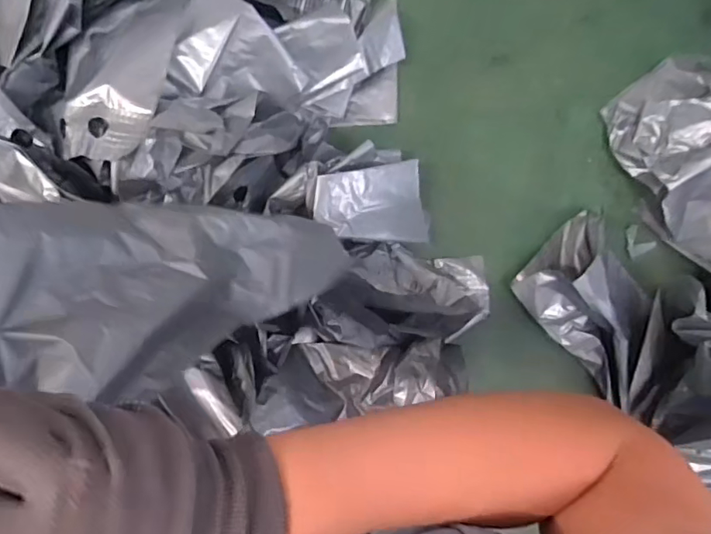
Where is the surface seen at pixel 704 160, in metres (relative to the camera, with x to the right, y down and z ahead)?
(0.361, -0.110, 0.587)

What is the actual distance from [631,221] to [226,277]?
1.651ft

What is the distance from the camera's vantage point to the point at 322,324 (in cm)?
54.3

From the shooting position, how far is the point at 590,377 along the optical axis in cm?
63.1

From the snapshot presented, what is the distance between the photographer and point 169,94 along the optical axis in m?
0.494

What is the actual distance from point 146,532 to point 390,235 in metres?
0.436

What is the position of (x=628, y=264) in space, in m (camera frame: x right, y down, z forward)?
(0.326, -0.002, 0.666)

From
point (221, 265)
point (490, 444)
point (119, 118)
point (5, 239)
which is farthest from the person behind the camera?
point (119, 118)

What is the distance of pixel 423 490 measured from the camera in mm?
265

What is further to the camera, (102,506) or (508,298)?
(508,298)

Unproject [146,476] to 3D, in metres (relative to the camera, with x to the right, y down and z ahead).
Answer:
(-0.079, 0.079, 0.192)

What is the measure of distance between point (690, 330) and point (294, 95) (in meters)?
0.466

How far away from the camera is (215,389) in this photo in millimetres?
511

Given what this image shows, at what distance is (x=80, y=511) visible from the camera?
174 millimetres

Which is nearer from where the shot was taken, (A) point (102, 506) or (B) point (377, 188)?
(A) point (102, 506)

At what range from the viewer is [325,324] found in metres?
0.542

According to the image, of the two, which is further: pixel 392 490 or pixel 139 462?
pixel 392 490

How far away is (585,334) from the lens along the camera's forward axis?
1.980 ft

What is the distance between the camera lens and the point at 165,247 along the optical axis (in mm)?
346

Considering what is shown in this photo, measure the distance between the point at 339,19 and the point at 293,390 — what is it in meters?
0.379

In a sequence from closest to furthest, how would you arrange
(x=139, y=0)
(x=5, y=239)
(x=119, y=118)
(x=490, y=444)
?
(x=5, y=239) → (x=490, y=444) → (x=119, y=118) → (x=139, y=0)

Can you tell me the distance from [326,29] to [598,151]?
1.146 ft

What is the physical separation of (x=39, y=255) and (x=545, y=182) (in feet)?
1.814
